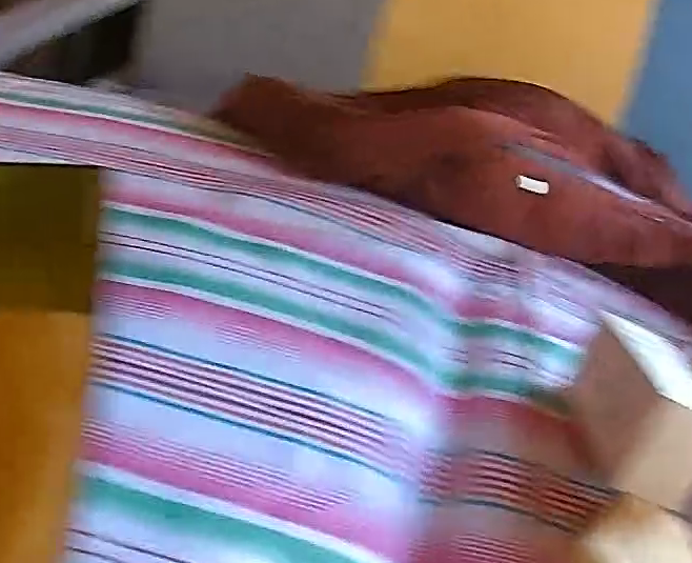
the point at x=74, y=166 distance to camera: 304 millimetres.
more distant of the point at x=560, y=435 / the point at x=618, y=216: The point at x=618, y=216.
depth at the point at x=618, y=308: 459 millimetres.
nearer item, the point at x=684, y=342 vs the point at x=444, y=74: The point at x=684, y=342.
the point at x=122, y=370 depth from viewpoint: 274 millimetres.
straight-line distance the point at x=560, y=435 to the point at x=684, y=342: 211 millimetres.
